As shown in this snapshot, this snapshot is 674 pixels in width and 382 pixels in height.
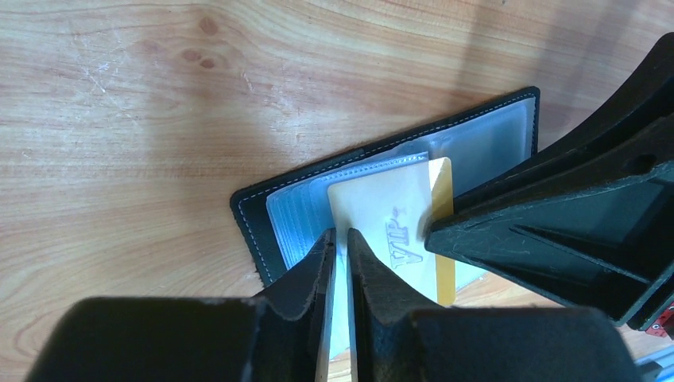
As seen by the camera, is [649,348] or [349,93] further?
[649,348]

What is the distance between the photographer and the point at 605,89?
197 mm

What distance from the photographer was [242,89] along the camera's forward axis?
12.0 cm

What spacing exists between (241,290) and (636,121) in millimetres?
171

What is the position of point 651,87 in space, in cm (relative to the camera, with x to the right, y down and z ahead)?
(11.3, -3.9, 12.4)

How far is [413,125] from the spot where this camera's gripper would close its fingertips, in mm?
59

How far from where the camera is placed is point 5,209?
10.6cm

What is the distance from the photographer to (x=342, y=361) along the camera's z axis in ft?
0.647

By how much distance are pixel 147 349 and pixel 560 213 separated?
0.467 feet

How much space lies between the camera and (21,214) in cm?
10.8

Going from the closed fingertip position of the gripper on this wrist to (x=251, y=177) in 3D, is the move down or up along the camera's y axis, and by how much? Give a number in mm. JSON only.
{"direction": "up", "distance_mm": 24}

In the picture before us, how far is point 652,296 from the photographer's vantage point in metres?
0.124

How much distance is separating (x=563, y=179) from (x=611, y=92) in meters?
0.119

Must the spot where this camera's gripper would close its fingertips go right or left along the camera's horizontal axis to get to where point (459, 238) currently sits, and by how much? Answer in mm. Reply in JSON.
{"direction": "right", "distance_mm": 51}

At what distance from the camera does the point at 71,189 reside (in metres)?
0.111

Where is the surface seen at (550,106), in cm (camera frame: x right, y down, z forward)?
(11.2, -4.8, 18.4)

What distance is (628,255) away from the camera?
0.423ft

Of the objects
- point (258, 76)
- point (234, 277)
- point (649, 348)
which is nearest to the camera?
point (258, 76)

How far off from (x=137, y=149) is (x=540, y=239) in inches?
5.99

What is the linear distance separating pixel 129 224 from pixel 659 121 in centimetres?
18.6

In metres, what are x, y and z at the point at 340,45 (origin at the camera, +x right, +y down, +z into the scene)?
(-0.001, -0.055, 0.127)

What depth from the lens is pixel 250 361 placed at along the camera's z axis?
0.100ft

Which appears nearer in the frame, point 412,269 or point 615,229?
point 615,229

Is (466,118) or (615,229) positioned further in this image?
(466,118)

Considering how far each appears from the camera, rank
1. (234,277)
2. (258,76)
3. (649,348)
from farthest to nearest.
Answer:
1. (649,348)
2. (234,277)
3. (258,76)

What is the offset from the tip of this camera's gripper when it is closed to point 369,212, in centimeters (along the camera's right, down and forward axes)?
(1.3, -1.0, 0.0)

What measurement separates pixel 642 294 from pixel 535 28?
0.399 ft
